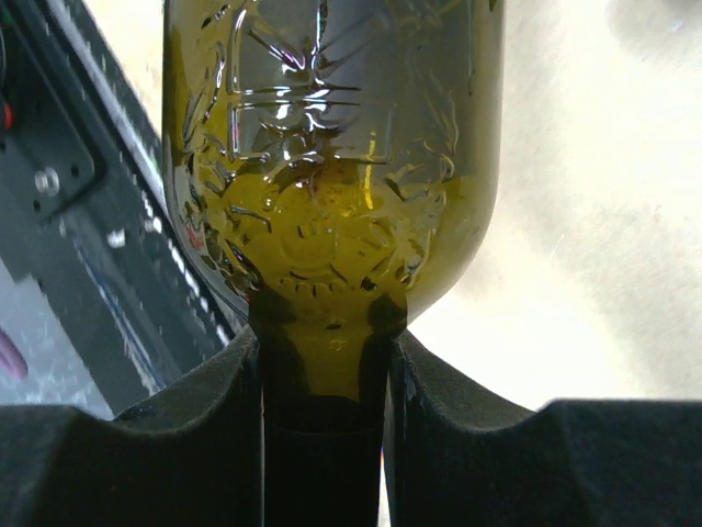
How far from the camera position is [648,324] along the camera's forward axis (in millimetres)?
197

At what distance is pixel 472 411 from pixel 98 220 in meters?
0.27

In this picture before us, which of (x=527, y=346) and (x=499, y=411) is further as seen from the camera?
(x=527, y=346)

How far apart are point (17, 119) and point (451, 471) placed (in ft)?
1.03

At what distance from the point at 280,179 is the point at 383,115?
0.076 feet

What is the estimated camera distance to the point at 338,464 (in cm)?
11.1

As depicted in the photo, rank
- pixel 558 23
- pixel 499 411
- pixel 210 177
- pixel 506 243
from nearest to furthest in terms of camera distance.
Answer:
pixel 499 411
pixel 210 177
pixel 558 23
pixel 506 243

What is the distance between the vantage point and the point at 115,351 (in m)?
0.29

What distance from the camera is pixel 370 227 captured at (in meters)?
0.10

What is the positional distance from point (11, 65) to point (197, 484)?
0.29 metres

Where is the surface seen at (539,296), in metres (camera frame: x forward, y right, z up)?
(0.208, 0.081, -0.014)

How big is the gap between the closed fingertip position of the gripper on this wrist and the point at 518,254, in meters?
0.10

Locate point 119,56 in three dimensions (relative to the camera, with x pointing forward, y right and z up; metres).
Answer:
(0.249, -0.124, 0.110)

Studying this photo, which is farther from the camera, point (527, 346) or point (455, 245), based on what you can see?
point (527, 346)

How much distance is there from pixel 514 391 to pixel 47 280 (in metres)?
0.28

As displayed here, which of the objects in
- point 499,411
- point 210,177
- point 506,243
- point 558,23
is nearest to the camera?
point 499,411

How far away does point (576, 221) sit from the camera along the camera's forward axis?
0.20 metres

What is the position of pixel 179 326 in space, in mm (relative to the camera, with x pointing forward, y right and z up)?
(273, -100, -37)

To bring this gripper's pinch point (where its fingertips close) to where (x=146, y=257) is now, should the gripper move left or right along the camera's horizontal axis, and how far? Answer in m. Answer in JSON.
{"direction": "left", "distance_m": 0.110}

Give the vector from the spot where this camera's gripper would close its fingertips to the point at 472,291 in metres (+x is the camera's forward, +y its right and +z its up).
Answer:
(0.068, 0.062, 0.005)

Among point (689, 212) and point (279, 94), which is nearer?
point (279, 94)

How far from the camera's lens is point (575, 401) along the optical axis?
3.8cm

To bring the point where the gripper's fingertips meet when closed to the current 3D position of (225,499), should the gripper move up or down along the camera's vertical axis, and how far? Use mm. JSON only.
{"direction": "down", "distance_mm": 20}

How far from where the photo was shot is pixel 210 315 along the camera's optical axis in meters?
0.27

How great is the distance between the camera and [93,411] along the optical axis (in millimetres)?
310

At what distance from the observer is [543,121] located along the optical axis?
19.1 cm

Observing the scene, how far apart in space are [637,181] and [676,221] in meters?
0.02
